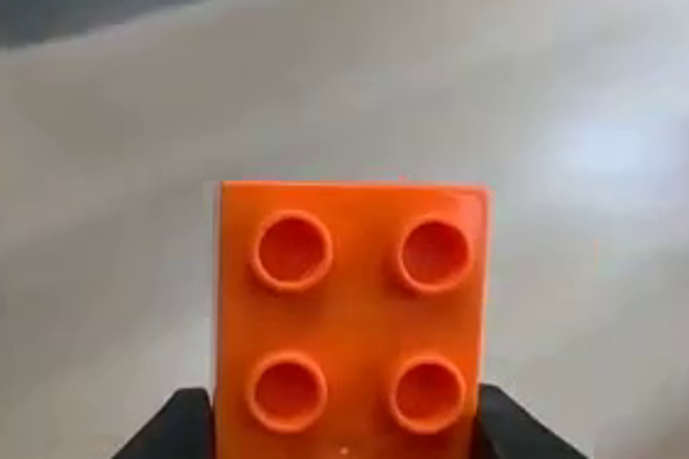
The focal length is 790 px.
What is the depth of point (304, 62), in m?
0.244
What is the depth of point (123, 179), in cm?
21.9
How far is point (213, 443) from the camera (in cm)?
9.4
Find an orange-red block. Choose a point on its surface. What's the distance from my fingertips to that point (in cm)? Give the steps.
Where the fingertips would meet: pixel (320, 433), depth ≈ 11.0 cm
Orange-red block: pixel (353, 260), depth ≈ 8.8 cm
Ahead = object depth − fingertip depth = 8.8 − 11.0 = -2.2 cm
Right of the fingertips ≈ 0.2 cm
Down from the fingertips ≈ -2.3 cm
Distance = √(ahead² + right² + down²) = √((-2.2)² + 0.2² + (-2.3)²) = 3.2 cm
